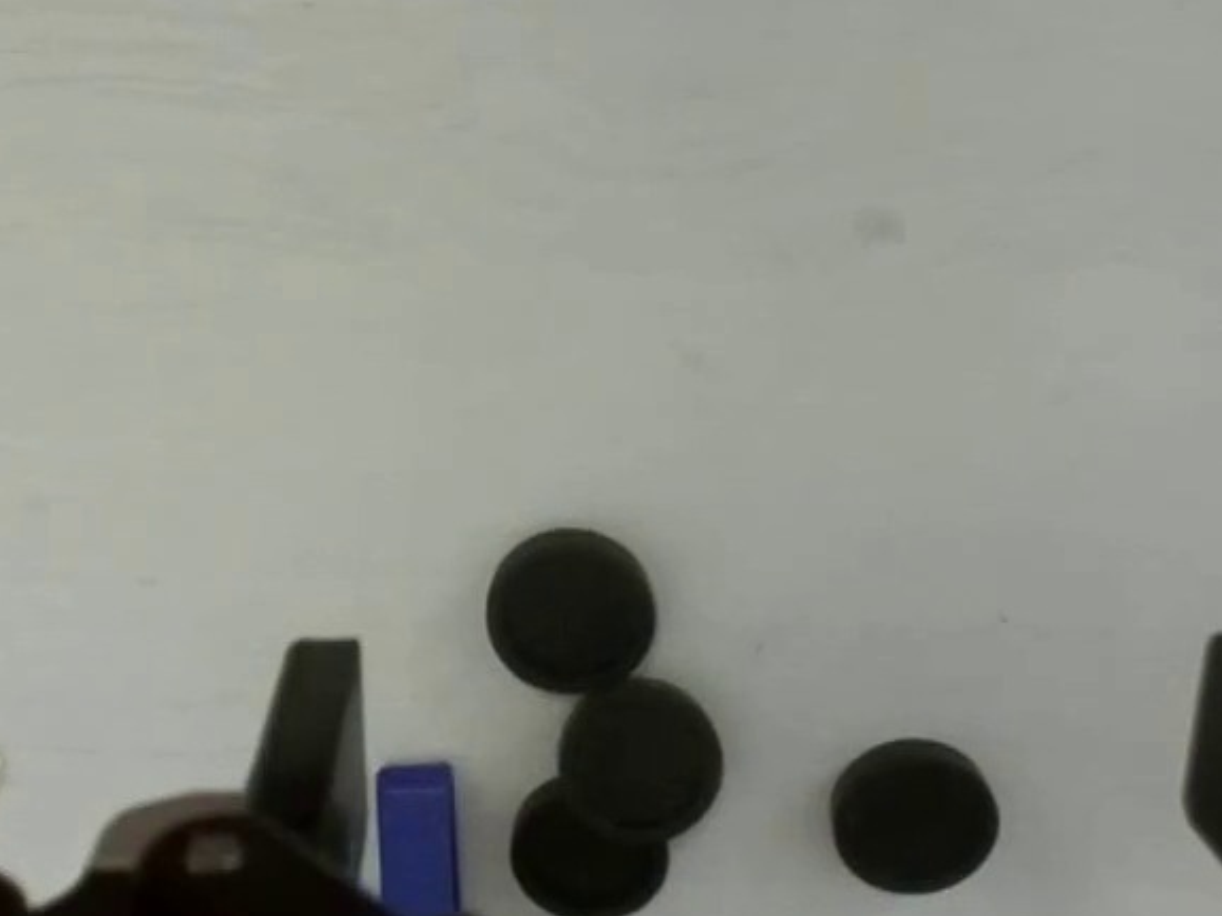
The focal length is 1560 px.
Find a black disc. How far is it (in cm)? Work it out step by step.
Pixel: (917, 802)
Endpoints: (832, 817), (997, 817)
Size in the image = 997 − 832 = 165 px
Actual size ≈ 3.0 cm
Depth = focal length × actual size / size in the image = 1560 × 3.0 / 165 = 28.4 cm
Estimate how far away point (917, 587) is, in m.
0.288
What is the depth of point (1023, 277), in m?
0.265
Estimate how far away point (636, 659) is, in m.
0.288
